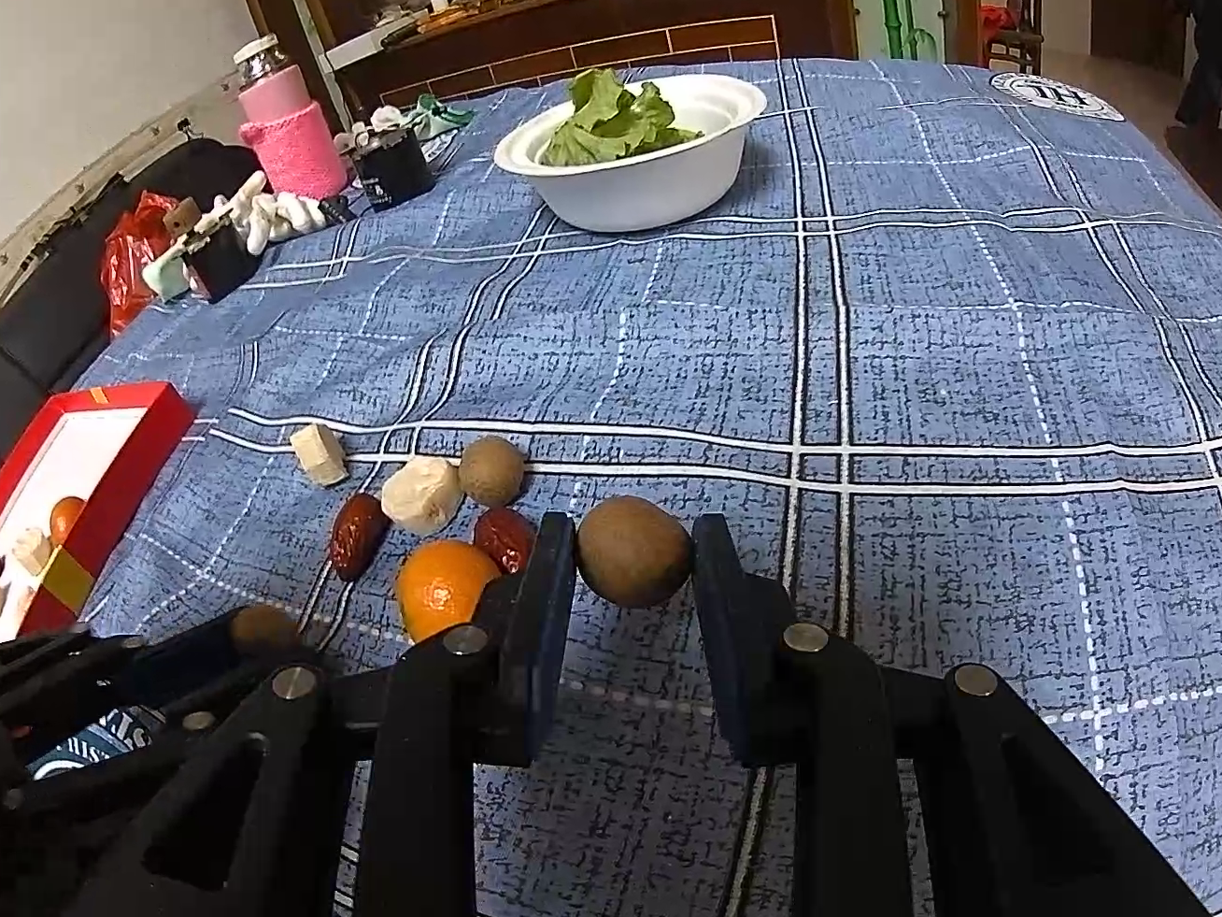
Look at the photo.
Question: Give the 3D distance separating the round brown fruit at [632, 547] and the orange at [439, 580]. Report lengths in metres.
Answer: 0.06 m

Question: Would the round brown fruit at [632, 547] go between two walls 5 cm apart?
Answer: yes

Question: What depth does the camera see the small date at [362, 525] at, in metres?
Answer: 0.18 m

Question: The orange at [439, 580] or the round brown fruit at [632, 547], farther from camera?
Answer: the orange

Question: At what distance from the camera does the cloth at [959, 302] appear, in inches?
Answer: 8 in

